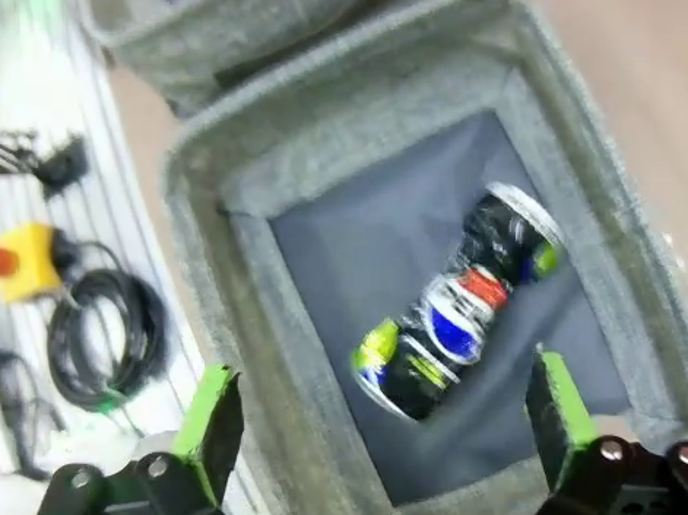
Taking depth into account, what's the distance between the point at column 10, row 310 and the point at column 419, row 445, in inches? The actual distance between the point at column 10, row 310 and the point at column 419, row 445 is close to 21.6 in.
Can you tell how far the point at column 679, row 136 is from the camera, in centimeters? The camera is separated from the point at column 679, row 136 by 28.4 cm.
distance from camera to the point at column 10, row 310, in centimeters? The camera sees the point at column 10, row 310 at a depth of 58.4 cm.
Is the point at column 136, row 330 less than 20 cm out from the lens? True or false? false
